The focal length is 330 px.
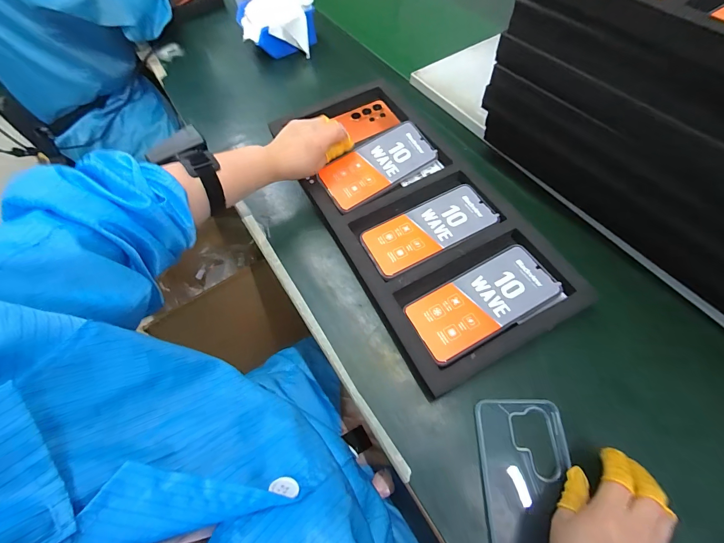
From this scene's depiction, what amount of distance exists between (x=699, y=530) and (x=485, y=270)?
294 mm

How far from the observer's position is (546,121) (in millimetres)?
386

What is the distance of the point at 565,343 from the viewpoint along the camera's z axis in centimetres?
37.2

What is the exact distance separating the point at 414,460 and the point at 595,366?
22.1 cm

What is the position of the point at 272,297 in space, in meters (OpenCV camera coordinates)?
(-0.190, 0.054, 0.702)

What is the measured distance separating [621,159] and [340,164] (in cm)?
33.3

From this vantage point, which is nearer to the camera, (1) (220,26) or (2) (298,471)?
(2) (298,471)

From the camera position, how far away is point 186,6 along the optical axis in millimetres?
772

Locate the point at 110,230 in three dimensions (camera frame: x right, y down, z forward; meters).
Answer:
(-0.223, -0.037, 0.292)

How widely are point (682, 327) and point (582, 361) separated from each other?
0.398ft

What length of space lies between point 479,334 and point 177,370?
289mm

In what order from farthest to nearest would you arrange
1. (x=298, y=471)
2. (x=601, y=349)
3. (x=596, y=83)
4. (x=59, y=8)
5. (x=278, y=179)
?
(x=59, y=8) > (x=278, y=179) > (x=601, y=349) > (x=596, y=83) > (x=298, y=471)

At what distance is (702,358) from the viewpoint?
13.88 inches

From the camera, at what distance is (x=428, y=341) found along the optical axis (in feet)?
1.188

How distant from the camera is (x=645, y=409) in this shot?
13.25 inches

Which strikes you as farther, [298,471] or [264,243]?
[264,243]

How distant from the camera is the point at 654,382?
1.146 feet

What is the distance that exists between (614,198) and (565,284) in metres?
0.110

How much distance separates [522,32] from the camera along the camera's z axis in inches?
13.78

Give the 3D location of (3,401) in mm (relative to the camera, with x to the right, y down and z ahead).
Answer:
(-164, 60, 151)

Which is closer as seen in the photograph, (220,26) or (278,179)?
(278,179)

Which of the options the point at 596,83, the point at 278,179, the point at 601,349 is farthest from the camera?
the point at 278,179

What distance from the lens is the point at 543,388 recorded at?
345 mm
